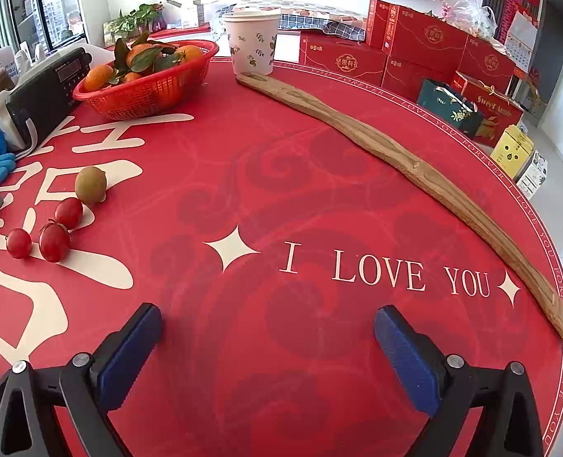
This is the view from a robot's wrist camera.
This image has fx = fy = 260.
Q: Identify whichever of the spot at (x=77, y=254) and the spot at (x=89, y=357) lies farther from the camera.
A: spot at (x=77, y=254)
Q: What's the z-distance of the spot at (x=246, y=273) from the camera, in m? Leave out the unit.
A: 0.126
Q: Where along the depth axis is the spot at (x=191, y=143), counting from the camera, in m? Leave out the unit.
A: 0.188
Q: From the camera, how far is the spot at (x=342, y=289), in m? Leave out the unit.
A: 0.123
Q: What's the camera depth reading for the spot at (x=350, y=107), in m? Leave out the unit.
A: 0.238
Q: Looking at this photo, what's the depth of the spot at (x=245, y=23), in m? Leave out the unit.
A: 0.215
